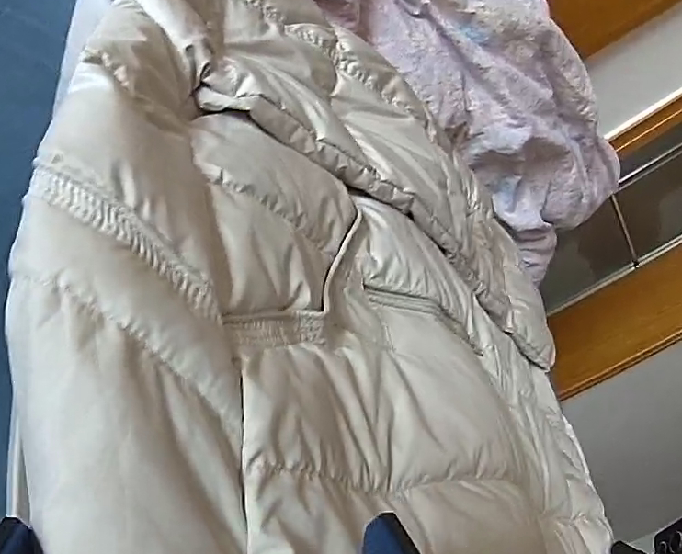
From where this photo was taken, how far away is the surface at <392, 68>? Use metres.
0.397 metres.
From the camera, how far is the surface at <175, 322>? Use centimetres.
13.2 centimetres.
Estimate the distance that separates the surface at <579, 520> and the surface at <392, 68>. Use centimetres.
41.1 centimetres.
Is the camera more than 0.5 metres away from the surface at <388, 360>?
No.
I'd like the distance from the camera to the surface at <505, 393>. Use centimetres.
39.0 centimetres.
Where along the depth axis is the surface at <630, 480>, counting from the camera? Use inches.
101.9 inches.
